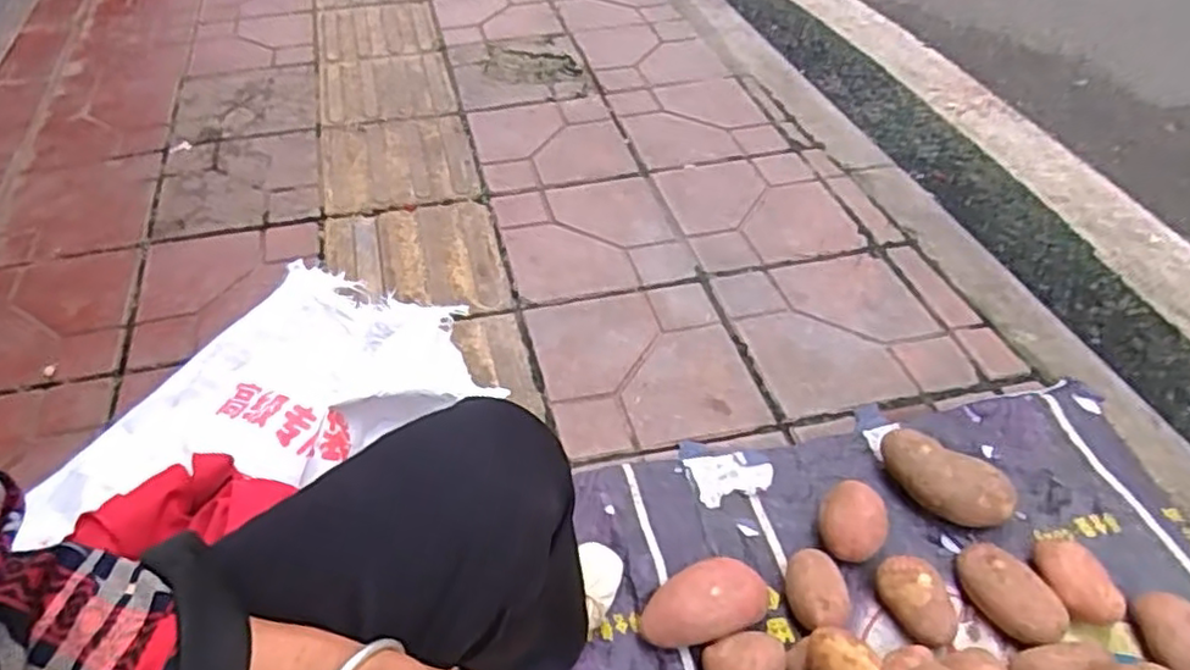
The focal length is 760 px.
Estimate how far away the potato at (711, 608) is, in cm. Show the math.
Edges: (638, 630), (767, 584)
Actual size: about 14.8 cm
Apparent size = sqrt((767 - 638)^2 + (630 - 584)^2) = 137 px
Distance = focal length * actual size / apparent size = 760 * 14.8 / 137 = 82.1 cm
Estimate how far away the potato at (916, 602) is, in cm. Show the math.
Edges: (885, 558), (952, 644)
Actual size: about 11.7 cm
Apparent size = sqrt((952 - 885)^2 + (644 - 558)^2) = 109 px
Distance = focal length * actual size / apparent size = 760 * 11.7 / 109 = 81.6 cm
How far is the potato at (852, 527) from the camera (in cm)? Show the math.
Edges: (852, 479), (852, 564)
Actual size: about 9.8 cm
Apparent size = 564 - 479 = 85 px
Distance = focal length * actual size / apparent size = 760 * 9.8 / 85 = 87.6 cm
